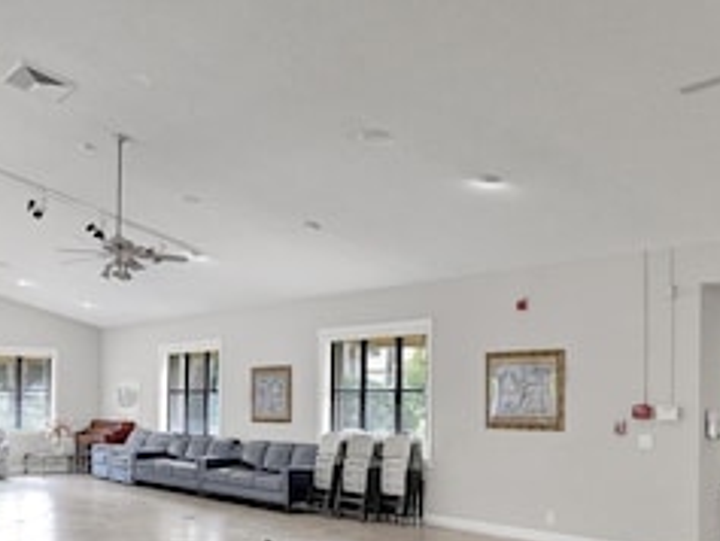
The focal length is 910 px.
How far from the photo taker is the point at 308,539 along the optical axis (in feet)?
27.5

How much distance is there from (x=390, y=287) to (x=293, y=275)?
111 cm

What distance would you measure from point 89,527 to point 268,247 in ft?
11.3

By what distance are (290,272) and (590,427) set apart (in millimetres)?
3769

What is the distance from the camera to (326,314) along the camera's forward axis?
1125cm

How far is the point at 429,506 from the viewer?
31.9 feet

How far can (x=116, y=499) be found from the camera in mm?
11196

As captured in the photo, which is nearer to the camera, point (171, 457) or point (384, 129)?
point (384, 129)

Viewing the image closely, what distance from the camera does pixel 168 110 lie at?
6.60m

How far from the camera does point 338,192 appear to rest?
776 cm

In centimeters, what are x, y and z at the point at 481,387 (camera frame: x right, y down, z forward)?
(117, 121, 935)

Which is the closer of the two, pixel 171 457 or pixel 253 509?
pixel 253 509

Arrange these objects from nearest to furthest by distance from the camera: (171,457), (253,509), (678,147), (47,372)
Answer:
(678,147) < (253,509) < (171,457) < (47,372)

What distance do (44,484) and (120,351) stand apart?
3.04 m

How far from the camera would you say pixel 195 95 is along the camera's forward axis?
631 centimetres

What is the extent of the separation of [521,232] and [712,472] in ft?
8.15

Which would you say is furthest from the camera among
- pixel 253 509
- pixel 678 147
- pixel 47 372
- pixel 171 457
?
pixel 47 372

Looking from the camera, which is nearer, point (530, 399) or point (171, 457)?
point (530, 399)

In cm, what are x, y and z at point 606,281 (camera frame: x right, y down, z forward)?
(208, 15, 842)

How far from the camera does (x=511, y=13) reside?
4.87 metres

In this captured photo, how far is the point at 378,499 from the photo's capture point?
9814mm

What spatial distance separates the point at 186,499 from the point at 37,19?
7.40 meters

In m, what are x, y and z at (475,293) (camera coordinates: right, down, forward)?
(1.11, 0.28, 9.54)
